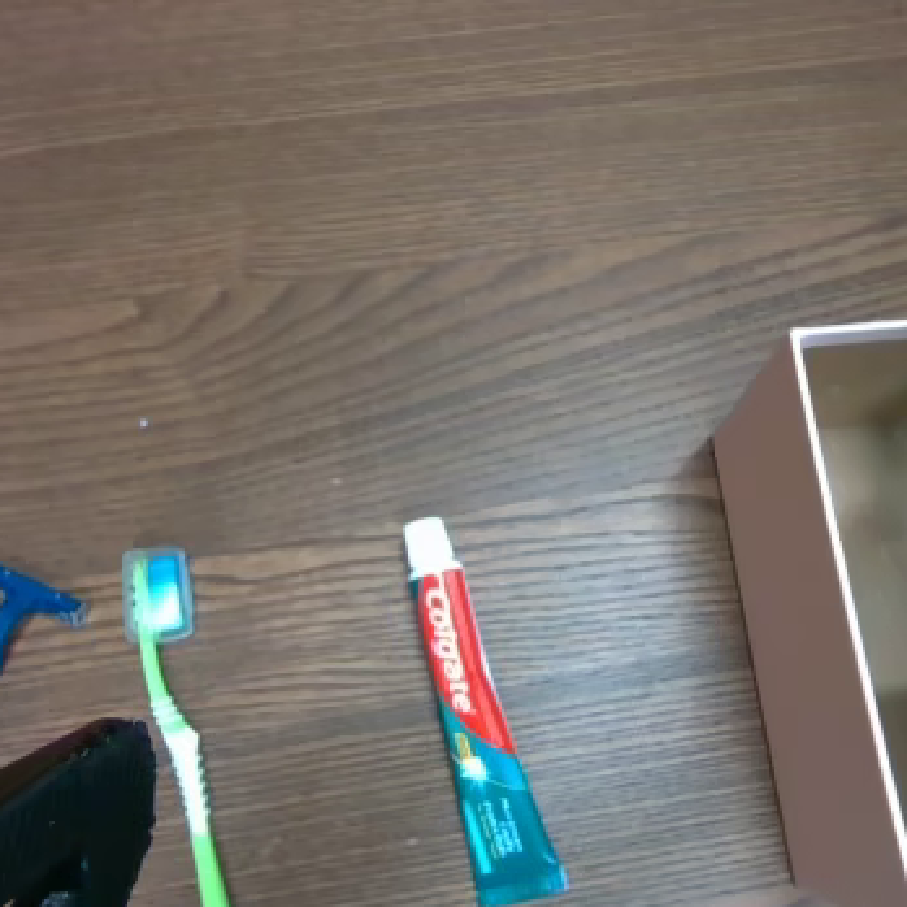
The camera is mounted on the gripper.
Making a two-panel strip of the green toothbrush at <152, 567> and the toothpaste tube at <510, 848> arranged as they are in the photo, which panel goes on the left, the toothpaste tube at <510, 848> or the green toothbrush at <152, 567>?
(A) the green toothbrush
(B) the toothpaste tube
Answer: (A)
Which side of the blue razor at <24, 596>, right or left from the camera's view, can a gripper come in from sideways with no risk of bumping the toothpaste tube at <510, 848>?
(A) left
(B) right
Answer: (A)
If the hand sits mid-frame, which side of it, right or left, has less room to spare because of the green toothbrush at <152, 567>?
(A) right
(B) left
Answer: (B)
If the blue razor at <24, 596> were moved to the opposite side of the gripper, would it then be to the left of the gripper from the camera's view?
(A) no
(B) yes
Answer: (A)
